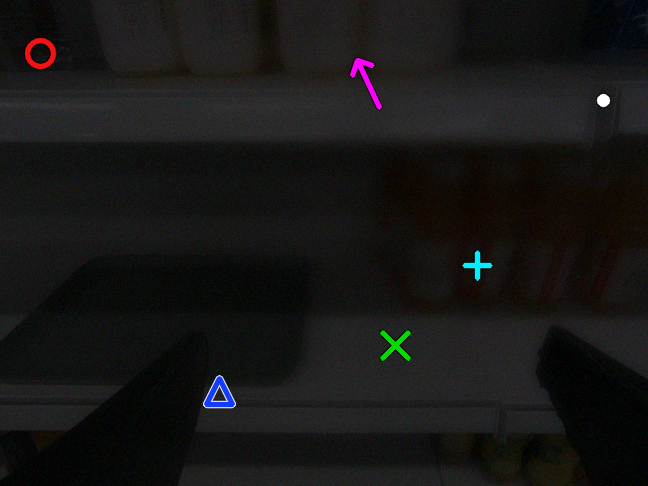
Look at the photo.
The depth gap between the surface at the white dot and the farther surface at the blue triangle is 6.1 inches.
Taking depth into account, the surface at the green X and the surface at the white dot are 12.5 inches apart.
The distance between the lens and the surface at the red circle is 14.9 inches.
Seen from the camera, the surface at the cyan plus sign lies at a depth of 20.2 inches.
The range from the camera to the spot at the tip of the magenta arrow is 13.6 inches.
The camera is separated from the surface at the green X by 18.7 inches.
